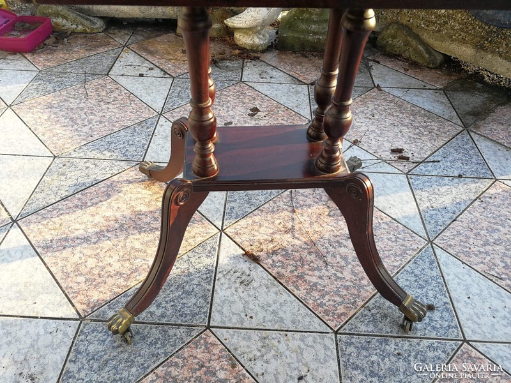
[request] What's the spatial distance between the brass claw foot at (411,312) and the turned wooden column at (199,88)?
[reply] ~50.0 centimetres.
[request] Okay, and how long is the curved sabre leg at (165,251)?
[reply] ~26.6 centimetres.
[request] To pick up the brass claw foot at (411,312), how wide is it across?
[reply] ~4.4 centimetres.
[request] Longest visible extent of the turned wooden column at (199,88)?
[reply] ~24.0 centimetres.
